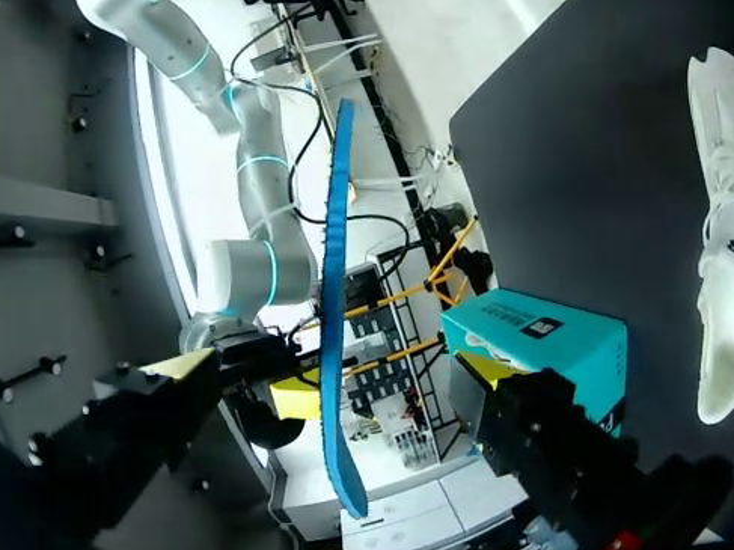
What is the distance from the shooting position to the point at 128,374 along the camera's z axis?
0.209ft

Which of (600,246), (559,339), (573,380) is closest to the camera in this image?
(573,380)

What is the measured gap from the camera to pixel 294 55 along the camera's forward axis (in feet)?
8.372

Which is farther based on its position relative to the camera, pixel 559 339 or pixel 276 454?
pixel 276 454

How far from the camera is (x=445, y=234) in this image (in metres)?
2.468

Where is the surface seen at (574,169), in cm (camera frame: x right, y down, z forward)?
(29.4, -13.5, 35.4)

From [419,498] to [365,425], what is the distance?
110.2 cm

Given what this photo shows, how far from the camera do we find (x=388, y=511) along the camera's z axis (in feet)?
8.523

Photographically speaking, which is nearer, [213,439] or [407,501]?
[407,501]

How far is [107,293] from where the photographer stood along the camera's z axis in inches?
98.20

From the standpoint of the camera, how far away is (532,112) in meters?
0.383

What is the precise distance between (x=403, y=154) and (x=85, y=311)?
3.626 m

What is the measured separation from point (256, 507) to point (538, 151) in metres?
4.456

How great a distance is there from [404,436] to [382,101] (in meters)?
3.667

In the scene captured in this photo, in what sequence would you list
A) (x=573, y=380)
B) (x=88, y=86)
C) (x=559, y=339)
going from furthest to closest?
(x=88, y=86), (x=559, y=339), (x=573, y=380)

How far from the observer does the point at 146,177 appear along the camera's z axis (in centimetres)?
249.8

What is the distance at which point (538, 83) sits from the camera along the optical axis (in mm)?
339

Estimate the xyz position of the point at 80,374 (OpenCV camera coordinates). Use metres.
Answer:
(-2.447, 0.977, 1.829)

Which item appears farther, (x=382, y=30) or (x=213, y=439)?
(x=213, y=439)

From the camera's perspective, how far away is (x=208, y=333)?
319 millimetres

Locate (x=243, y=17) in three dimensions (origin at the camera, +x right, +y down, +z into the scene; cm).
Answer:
(-145.2, -317.9, 274.1)

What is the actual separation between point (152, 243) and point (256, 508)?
11.370 feet

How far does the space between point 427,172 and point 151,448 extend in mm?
2974
